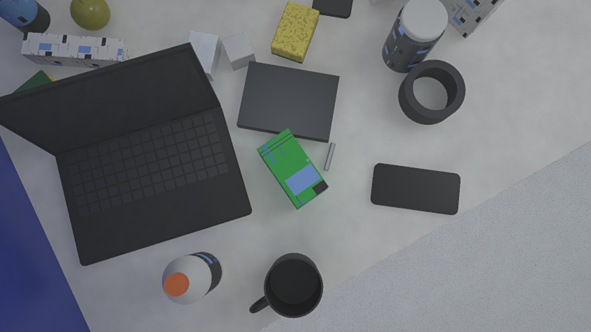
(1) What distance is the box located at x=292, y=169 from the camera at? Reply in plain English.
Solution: Maybe 27.0 in.
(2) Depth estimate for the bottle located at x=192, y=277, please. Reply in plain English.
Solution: Estimated at 23.3 in.
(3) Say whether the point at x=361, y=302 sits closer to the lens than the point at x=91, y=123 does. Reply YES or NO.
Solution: NO
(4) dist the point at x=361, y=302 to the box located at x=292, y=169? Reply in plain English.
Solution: Approximately 37.9 in.
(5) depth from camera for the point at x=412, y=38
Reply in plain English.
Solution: I'd say 25.7 in.
